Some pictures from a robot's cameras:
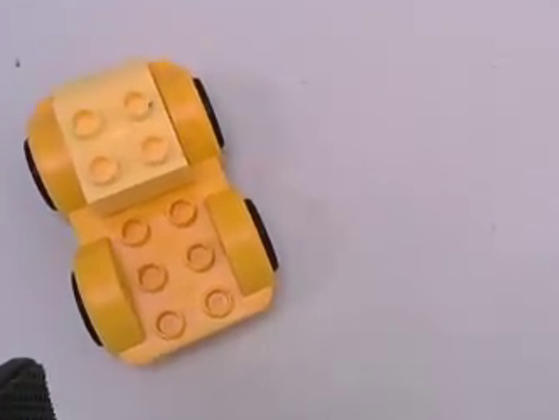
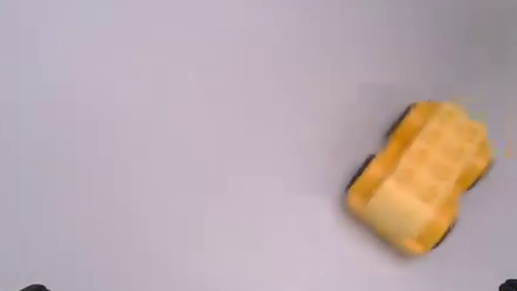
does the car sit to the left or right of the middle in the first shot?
Left.
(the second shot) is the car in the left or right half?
Right.
